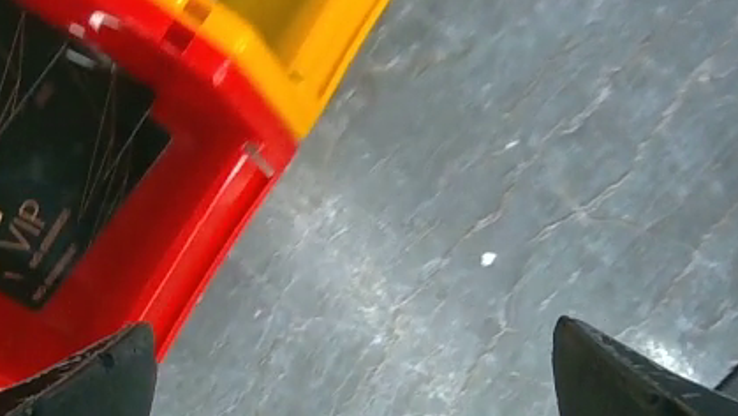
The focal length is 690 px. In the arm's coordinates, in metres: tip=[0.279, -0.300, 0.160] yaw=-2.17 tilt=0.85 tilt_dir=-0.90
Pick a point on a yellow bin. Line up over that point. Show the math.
Yellow bin: pixel (293, 16)
Spot straight below the gripper: (240, 276)
Error right in the image ≈ 0.018 m
Error up in the image ≈ 0.103 m
Image right, in the arm's axes = (cos(yaw), sin(yaw)) = (cos(-2.17), sin(-2.17)) = (-0.564, -0.826)
Image up, in the arm's axes = (-sin(yaw), cos(yaw)) = (0.826, -0.564)
Move = error right * image right + error up * image up = 0.018 * (-0.564, -0.826) + 0.103 * (0.826, -0.564) = (0.075, -0.073) m
New position = tip + move = (0.279, -0.300) + (0.075, -0.073) = (0.354, -0.373) m
Distance to move = sqrt(0.075^2 + (-0.073)^2) = 0.105 m
Lined up before the move (within 0.02 m)? 0.105 >= 0.02, so no
